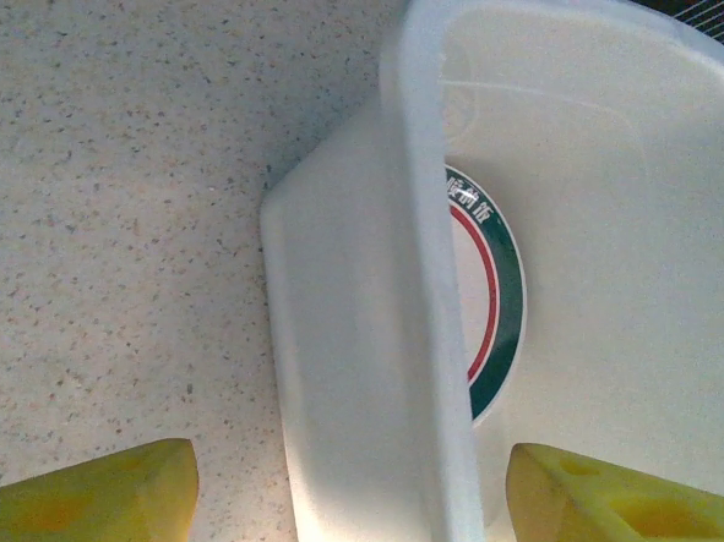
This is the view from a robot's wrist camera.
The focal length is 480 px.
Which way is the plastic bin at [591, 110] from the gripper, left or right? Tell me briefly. Should be right.
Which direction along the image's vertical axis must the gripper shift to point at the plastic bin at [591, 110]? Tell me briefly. Up.
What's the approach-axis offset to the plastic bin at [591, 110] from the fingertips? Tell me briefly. Roughly 0.189 m.
